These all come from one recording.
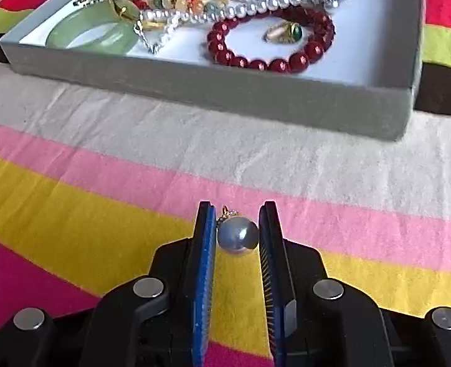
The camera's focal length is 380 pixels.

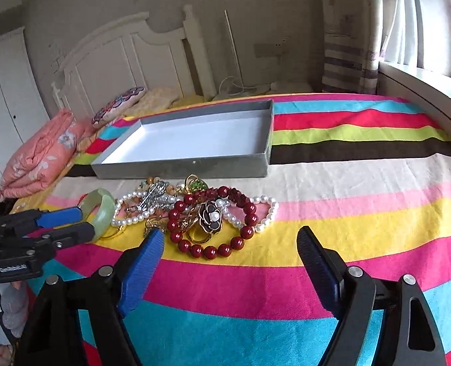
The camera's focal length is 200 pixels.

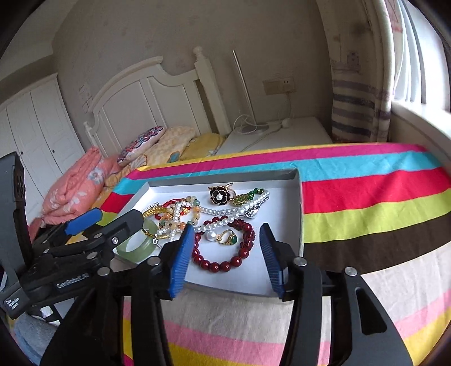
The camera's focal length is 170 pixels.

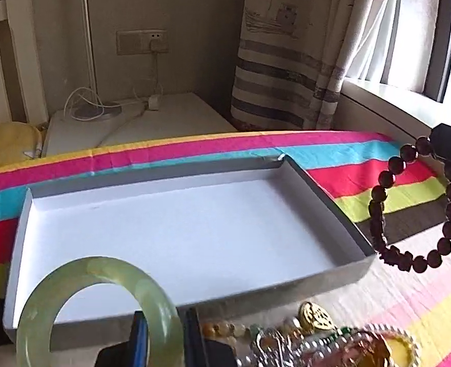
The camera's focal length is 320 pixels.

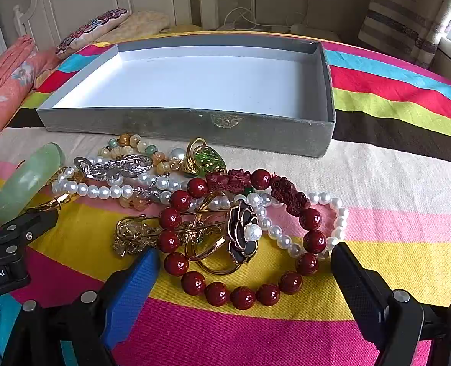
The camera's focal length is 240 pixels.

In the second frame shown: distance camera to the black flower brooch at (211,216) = 7 inches
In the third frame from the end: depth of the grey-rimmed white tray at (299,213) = 7 inches
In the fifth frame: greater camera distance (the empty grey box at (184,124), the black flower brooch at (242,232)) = The empty grey box
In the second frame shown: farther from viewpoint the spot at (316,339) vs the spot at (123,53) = The spot at (123,53)
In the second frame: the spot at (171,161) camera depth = 9 inches
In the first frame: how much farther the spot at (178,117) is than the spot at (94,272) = 2 inches
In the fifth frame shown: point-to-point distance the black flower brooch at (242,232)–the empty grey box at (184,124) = 4 inches
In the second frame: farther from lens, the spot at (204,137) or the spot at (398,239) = The spot at (204,137)
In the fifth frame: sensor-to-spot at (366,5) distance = 26 inches
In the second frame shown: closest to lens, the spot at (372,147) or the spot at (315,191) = The spot at (315,191)
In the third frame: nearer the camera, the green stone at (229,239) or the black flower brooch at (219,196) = The green stone
